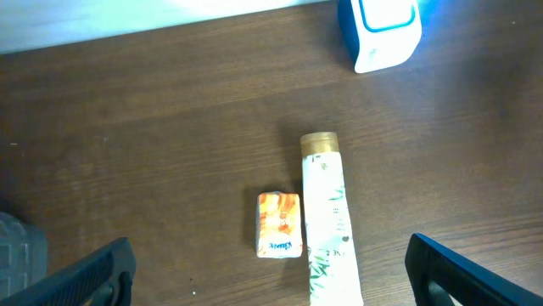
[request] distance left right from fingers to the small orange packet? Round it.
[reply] Right: 1 centimetre
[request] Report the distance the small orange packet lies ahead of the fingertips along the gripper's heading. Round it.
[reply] 18 centimetres
